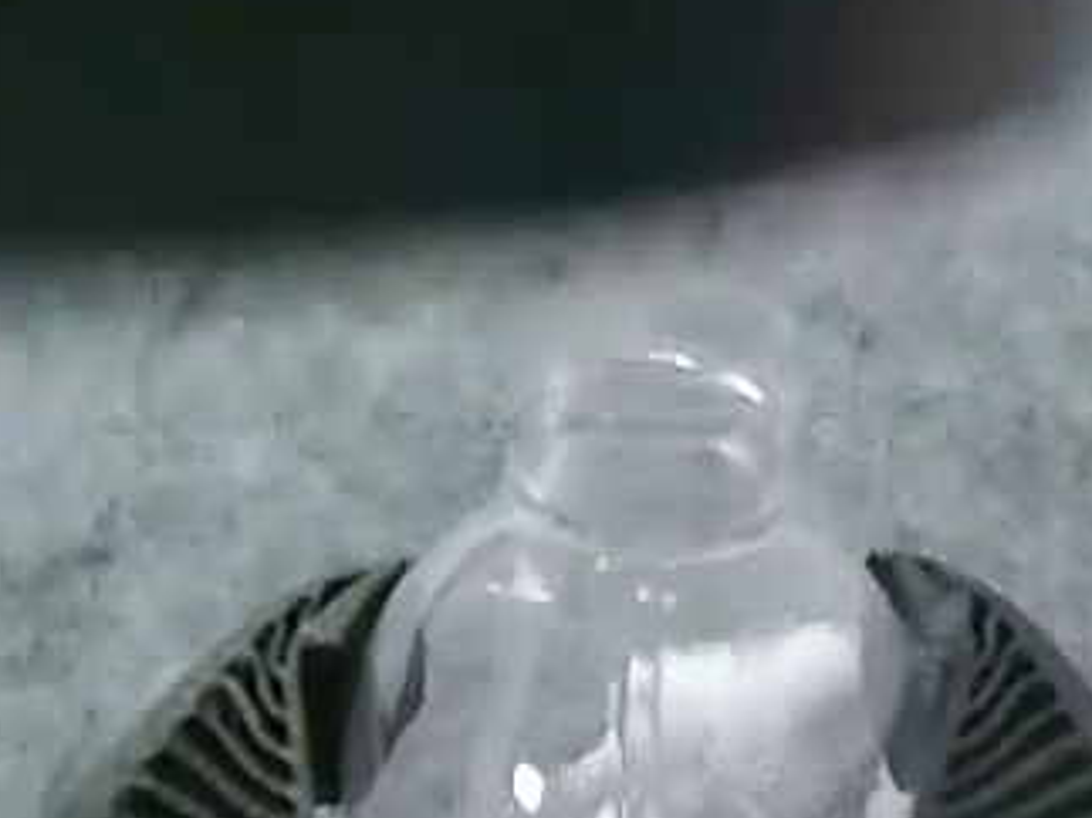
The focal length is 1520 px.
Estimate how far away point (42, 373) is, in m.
0.270
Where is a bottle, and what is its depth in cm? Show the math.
Position in the image: (627, 809)
Opposite edges: (356, 701), (897, 701)
Size in pixels = 897 - 356 = 541 px
Physical size ≈ 4.1 cm
Distance from the camera = focal length · physical size / size in pixels = 1520 · 4.1 / 541 = 11.5 cm
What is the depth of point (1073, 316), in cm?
31.5
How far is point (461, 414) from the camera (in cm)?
27.8
